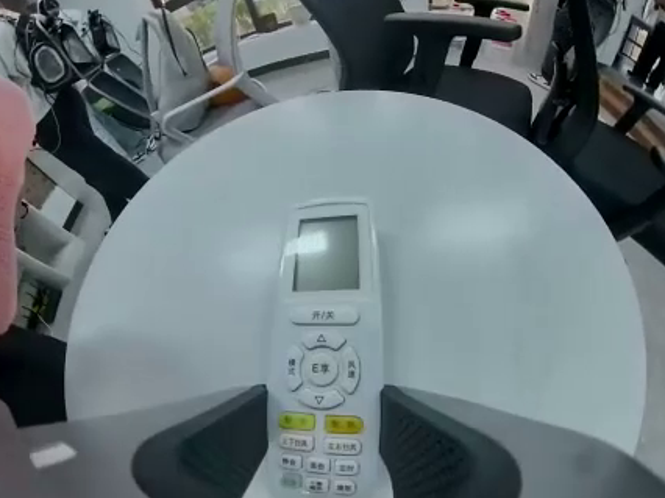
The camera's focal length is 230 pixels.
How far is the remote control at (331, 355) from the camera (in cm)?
10.8
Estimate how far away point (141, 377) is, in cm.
13.8
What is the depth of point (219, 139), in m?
0.239
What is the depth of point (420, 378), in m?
0.111
